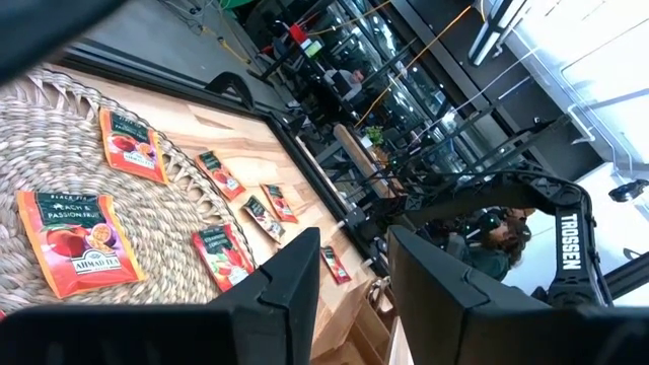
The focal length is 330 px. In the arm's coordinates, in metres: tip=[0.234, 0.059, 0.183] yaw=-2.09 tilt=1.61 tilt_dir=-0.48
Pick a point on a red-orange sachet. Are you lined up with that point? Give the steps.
Red-orange sachet: pixel (75, 231)
Spot straight below the gripper: below the picture
Gap right in the picture ≈ -0.077 m
Gap up in the picture ≈ 0.104 m
Picture right, in the arm's axes = (cos(yaw), sin(yaw)) = (cos(-2.09), sin(-2.09)) = (-0.496, -0.868)
Picture up, in the arm's axes = (-sin(yaw), cos(yaw)) = (0.868, -0.496)
Move = gap right · picture right + gap up · picture up = -0.077 · (-0.496, -0.868) + 0.104 · (0.868, -0.496) = (0.128, 0.015) m
Target = tip + move = (0.234, 0.059) + (0.128, 0.015) = (0.362, 0.074) m
Distance to move = √(0.128² + 0.015²) = 0.129 m
Lined up (within 0.02 m)? 0.129 ≥ 0.02, so no
